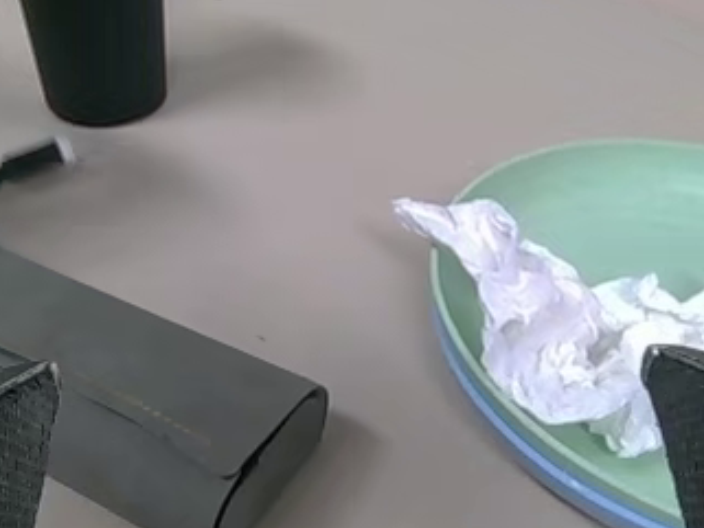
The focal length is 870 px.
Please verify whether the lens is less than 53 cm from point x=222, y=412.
yes
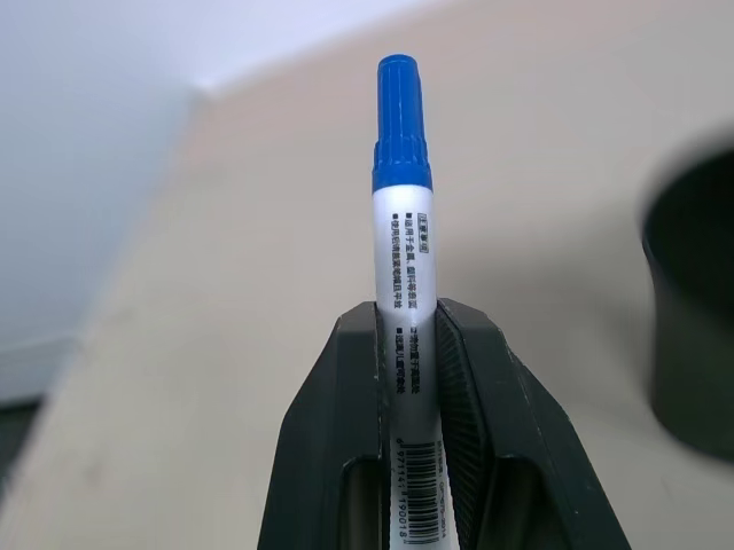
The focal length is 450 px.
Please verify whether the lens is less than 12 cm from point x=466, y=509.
yes
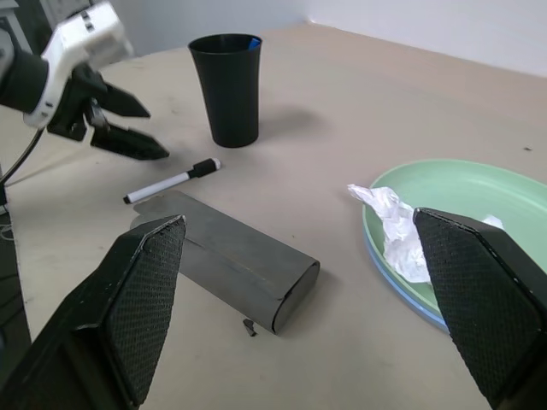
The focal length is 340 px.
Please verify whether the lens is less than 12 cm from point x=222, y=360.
no
